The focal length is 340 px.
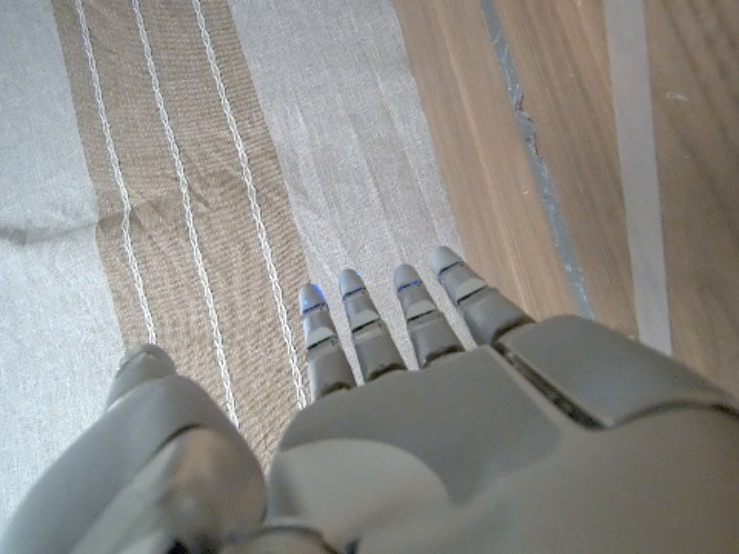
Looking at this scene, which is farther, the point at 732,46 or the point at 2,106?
the point at 2,106

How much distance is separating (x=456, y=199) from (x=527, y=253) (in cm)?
19.7

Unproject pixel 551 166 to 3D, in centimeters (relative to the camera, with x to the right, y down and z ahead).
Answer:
(11.1, -6.2, 22.2)

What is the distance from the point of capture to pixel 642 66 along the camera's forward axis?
14.2 cm

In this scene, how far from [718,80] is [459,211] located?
1.168ft

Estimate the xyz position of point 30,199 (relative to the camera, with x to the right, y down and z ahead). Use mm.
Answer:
(-612, -129, 571)

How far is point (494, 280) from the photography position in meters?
0.394

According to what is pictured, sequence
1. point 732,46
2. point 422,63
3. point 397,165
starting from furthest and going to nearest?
point 397,165 → point 422,63 → point 732,46

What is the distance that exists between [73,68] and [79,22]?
8.5 centimetres

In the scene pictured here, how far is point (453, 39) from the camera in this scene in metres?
0.334

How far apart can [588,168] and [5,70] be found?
3.165 ft

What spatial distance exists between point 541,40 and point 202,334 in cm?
51.4

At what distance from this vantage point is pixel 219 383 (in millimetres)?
503

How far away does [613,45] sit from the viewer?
153 millimetres

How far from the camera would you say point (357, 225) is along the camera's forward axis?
1.691 ft

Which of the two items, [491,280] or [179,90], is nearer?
[491,280]

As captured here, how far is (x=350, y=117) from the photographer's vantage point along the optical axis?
1.769ft

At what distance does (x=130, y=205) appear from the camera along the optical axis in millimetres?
549

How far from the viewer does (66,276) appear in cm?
53.4

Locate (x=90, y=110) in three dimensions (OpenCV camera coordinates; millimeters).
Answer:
(-502, -275, 581)

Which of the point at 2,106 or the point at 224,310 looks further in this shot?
the point at 2,106

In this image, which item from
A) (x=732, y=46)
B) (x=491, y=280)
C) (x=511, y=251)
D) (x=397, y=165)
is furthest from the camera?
(x=397, y=165)

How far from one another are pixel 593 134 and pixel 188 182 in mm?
555
